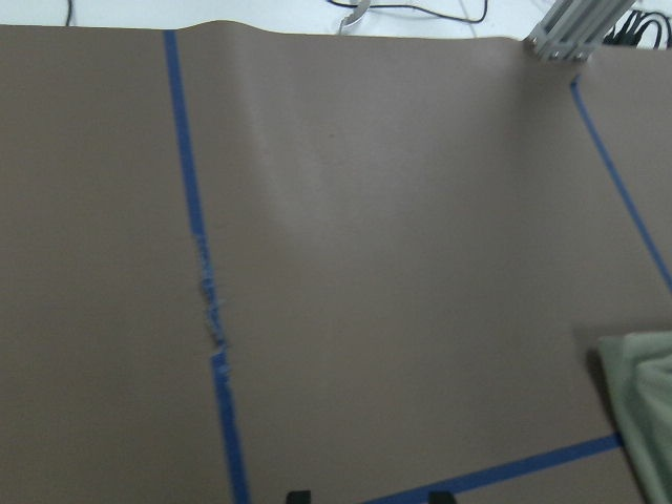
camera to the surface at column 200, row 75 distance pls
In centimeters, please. 40.6 cm
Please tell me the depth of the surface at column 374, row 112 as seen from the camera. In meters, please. 0.435 m
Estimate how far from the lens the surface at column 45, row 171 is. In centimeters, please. 34.4 cm
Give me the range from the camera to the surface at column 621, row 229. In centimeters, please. 44.5 cm
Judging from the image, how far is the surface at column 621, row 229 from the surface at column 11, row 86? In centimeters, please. 52.1 cm
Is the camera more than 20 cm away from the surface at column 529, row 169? yes
